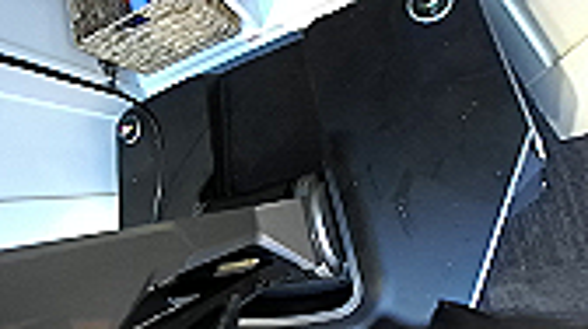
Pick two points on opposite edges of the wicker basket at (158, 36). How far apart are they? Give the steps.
Real span ≈ 33.5 cm
Opposite edges: (75, 36), (229, 36)
Apparent span = 229 - 75 = 154 px
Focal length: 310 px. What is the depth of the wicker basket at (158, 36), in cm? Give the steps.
Depth = focal length * real span / apparent span = 310 * 33.5 / 154 = 67.4 cm
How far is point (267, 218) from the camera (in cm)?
26.9
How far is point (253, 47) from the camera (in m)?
0.73
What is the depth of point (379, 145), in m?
0.40
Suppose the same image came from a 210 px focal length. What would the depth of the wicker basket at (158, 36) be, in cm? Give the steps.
Depth = focal length * real span / apparent span = 210 * 33.5 / 154 = 45.7 cm
